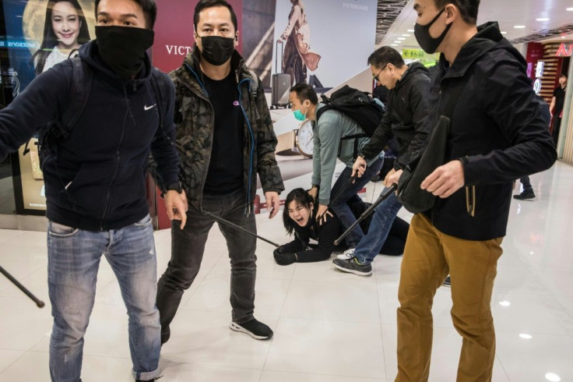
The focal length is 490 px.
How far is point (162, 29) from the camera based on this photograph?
4105 mm

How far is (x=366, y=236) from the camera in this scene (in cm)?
354

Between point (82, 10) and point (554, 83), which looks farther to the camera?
point (554, 83)

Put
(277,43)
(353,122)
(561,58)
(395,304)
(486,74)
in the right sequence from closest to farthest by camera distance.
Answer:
1. (486,74)
2. (395,304)
3. (353,122)
4. (277,43)
5. (561,58)

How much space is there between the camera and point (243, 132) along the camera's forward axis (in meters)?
2.26

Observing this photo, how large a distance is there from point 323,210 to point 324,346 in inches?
52.5

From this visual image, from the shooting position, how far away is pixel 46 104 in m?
1.38

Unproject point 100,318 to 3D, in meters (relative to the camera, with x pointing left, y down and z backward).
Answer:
(1.05, 0.72, -2.73)

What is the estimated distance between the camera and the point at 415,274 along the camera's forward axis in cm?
179

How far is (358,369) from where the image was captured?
2279 mm

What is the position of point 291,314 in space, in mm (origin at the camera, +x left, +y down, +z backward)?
(-30, 725, -2852)

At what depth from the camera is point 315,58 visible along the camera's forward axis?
534 centimetres

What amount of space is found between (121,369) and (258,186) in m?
2.96

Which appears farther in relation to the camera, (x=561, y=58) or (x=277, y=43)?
(x=561, y=58)

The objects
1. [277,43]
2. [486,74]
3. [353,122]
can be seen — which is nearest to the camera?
[486,74]

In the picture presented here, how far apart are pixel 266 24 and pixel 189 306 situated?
3055 millimetres

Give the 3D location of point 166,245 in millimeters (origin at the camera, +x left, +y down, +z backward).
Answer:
(1000, 453, -4059)

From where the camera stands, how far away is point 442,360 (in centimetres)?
237

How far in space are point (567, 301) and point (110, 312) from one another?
9.33 ft

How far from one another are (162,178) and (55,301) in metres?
0.61

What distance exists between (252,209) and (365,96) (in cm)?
182

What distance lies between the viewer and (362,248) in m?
3.53

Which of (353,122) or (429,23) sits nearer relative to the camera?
(429,23)
